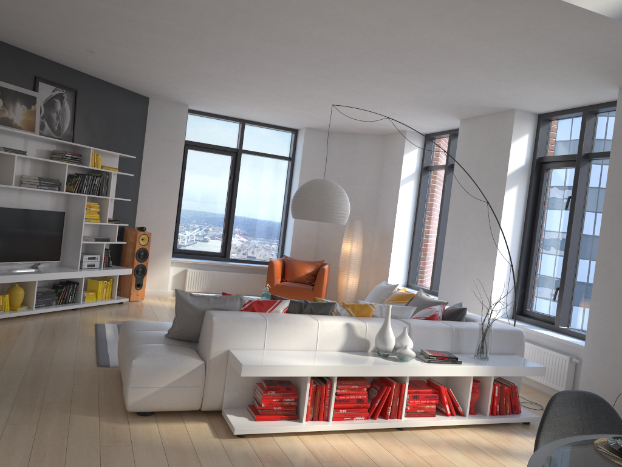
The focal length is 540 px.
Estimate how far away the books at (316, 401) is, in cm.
386.3
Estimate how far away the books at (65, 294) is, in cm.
672.4
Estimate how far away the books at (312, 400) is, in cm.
384.9
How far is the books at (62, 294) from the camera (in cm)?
664.3
